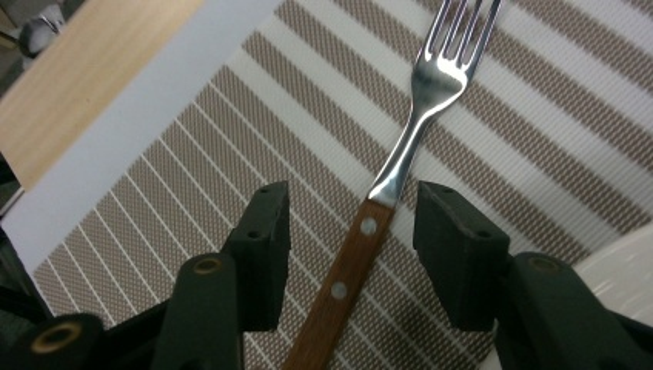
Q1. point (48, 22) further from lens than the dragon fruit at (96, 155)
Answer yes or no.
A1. Not in this picture.

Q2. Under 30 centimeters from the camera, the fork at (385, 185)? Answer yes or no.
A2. Yes.

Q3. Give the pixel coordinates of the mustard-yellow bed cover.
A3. Not in the image.

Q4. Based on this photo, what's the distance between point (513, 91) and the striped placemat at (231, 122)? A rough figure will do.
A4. About 13 centimeters.

